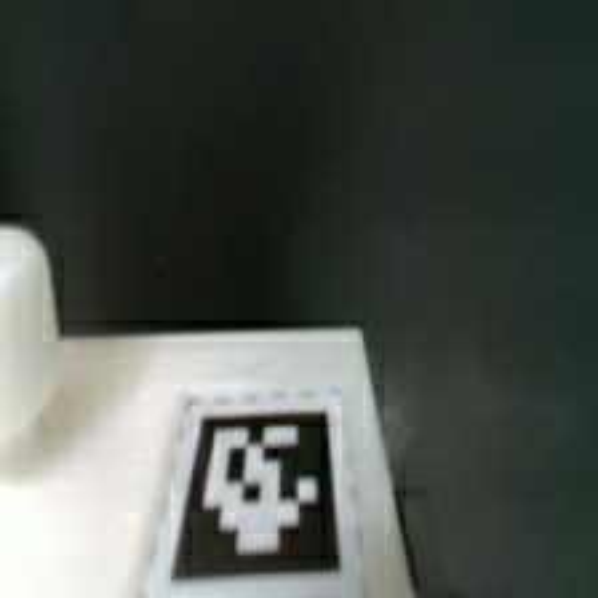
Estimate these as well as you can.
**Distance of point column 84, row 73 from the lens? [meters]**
~0.115 m

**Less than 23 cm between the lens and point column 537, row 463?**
yes

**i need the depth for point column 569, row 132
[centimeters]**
~12.3 cm

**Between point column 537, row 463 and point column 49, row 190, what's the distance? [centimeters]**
~16.5 cm

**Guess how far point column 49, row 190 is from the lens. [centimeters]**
~12.2 cm

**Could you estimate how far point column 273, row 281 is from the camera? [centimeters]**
~13.0 cm

